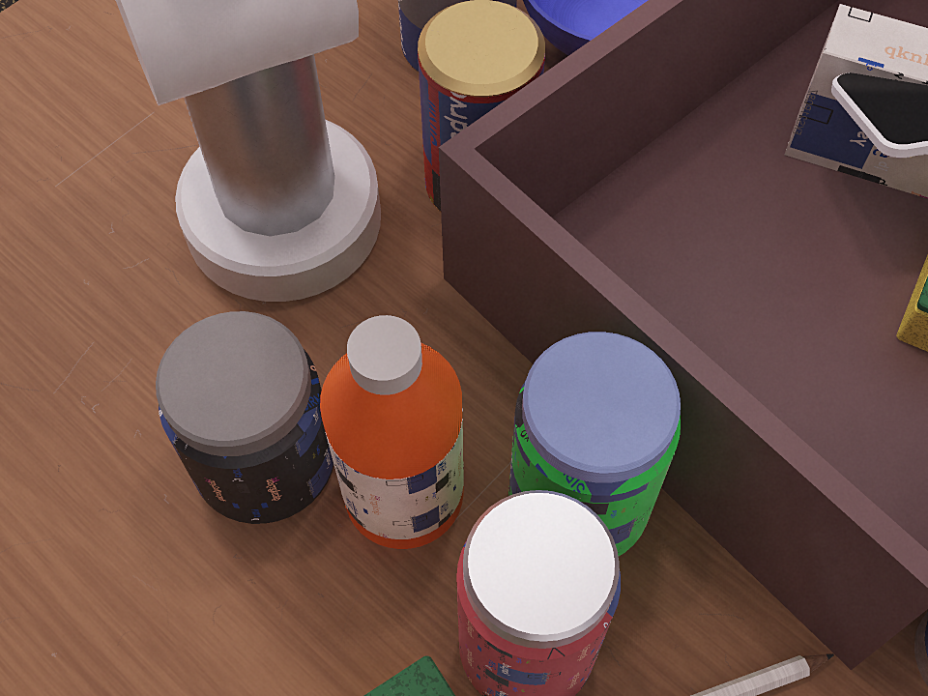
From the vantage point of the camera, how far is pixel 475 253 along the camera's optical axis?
60.4 cm

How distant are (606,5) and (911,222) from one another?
243 millimetres

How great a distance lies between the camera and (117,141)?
71.3 centimetres

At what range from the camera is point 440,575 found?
0.579 m

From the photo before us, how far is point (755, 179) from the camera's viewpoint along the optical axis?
0.693 m

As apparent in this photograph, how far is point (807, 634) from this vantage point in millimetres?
564

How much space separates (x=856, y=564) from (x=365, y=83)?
0.427m

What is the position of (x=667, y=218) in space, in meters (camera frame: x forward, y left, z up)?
(0.679, -0.121, 0.076)

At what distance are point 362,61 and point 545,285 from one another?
263mm

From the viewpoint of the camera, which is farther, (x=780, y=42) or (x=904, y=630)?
(x=780, y=42)

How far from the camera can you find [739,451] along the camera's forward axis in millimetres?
506

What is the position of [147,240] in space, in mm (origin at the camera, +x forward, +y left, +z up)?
(678, 187, 64)

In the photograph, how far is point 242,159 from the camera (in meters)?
0.577

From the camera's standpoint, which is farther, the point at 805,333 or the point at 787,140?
the point at 787,140

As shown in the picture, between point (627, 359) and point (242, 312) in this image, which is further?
point (242, 312)

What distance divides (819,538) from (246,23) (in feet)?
1.087

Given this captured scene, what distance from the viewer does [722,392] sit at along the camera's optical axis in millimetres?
494
